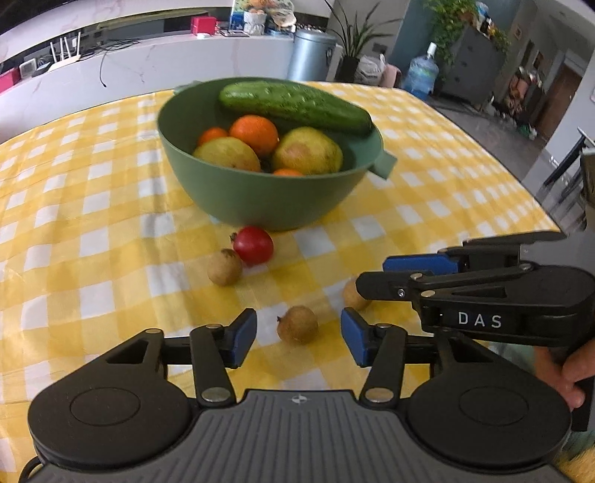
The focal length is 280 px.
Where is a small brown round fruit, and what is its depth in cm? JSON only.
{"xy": [224, 269], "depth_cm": 18.4}
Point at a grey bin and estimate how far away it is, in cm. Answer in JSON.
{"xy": [315, 47], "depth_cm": 126.7}
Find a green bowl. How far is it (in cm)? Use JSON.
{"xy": [240, 198], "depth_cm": 17.8}
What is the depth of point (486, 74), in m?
2.25
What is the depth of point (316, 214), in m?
0.22
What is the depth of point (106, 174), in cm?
24.3
